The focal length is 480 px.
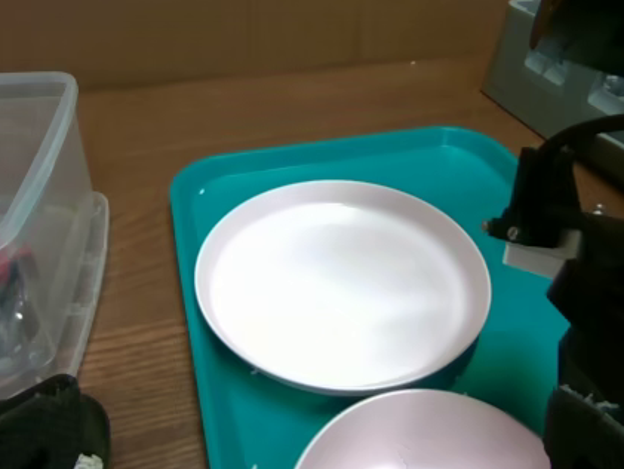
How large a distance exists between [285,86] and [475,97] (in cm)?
22.9

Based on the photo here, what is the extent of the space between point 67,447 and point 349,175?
0.356 metres

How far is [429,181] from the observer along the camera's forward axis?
16.58 inches

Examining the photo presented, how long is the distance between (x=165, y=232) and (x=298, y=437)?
7.51 inches

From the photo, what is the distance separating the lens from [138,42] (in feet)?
1.777

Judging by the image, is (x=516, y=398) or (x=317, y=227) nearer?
(x=516, y=398)

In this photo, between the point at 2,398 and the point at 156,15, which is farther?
the point at 156,15

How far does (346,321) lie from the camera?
0.968 feet

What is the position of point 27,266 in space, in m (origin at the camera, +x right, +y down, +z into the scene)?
(-0.135, 0.015, 0.229)

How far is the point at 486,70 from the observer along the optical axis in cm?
58.4

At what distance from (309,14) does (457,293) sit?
416mm

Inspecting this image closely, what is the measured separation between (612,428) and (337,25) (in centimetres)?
59.7

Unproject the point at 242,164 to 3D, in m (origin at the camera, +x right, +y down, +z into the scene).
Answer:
(-0.060, -0.061, 0.417)

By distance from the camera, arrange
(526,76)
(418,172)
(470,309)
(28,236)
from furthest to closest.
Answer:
1. (526,76)
2. (418,172)
3. (470,309)
4. (28,236)

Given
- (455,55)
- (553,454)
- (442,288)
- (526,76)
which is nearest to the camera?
(553,454)

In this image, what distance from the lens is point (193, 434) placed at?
0.798ft

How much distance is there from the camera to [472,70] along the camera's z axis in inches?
25.14

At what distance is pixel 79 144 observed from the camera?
322mm

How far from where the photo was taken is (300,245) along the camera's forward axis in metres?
0.345

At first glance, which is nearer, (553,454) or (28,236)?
(553,454)

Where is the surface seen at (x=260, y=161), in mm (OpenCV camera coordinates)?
(-45, -64, 422)

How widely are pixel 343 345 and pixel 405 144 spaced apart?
0.242 metres

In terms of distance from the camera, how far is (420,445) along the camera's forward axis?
21.3 cm
